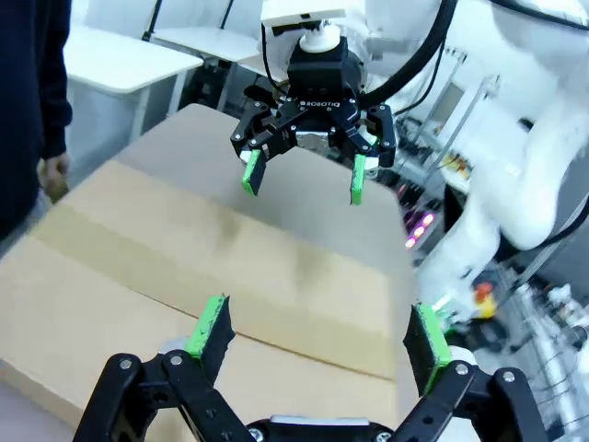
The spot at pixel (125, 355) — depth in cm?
9.5
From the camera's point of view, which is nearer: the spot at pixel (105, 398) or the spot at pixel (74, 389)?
spot at pixel (105, 398)
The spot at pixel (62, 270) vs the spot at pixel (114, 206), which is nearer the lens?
spot at pixel (62, 270)
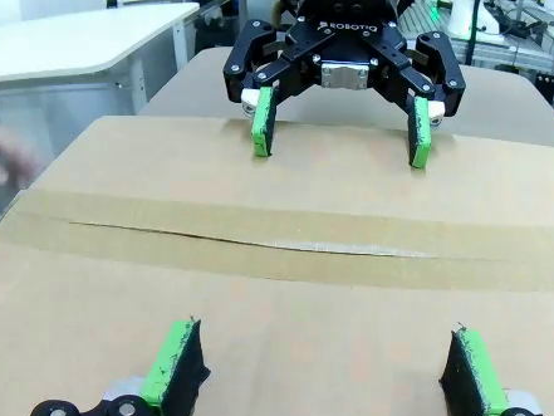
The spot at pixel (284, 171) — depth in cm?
24.3
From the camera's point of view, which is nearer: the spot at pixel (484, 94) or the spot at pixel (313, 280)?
spot at pixel (313, 280)
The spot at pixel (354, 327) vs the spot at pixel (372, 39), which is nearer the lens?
spot at pixel (354, 327)
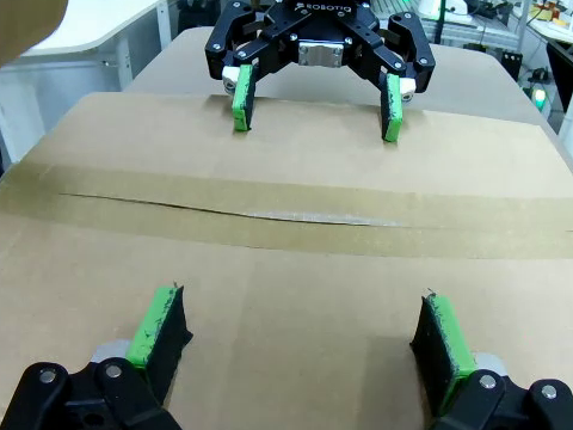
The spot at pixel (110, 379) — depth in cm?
9.3
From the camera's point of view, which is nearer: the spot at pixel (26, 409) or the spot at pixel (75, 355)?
spot at pixel (26, 409)
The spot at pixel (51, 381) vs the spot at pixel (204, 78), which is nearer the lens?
spot at pixel (51, 381)
